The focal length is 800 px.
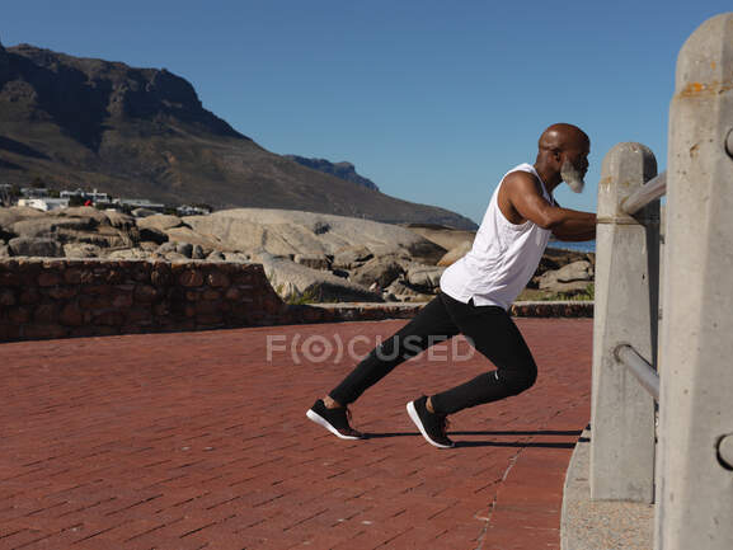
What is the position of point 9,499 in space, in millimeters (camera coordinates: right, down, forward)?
(-1492, 940, 3360)

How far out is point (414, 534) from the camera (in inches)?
117

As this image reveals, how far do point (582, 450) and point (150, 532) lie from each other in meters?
1.93

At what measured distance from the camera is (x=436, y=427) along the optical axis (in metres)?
4.22

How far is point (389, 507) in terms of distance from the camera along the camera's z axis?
328 cm

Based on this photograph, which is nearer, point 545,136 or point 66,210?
point 545,136

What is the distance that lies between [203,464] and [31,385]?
301cm

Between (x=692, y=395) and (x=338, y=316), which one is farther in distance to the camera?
(x=338, y=316)

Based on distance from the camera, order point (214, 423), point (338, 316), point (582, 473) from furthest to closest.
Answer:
point (338, 316) > point (214, 423) > point (582, 473)

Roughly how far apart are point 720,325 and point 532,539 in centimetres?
186

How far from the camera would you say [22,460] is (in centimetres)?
400

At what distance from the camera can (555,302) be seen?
13248 mm

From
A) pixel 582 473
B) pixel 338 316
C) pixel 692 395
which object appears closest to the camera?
pixel 692 395

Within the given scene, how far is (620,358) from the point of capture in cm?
267

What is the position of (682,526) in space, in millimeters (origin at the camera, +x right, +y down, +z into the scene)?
(509, 405, 1288)

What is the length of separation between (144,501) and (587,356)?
19.7 ft

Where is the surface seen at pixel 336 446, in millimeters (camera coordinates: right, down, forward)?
(-164, 924, 4321)

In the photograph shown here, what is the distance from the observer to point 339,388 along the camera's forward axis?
4431 millimetres

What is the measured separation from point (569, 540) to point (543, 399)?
11.0 ft

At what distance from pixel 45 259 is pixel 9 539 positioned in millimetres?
7073

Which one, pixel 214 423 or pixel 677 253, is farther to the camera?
pixel 214 423

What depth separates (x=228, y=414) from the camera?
17.0 feet

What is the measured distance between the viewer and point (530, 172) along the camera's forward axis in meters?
3.56
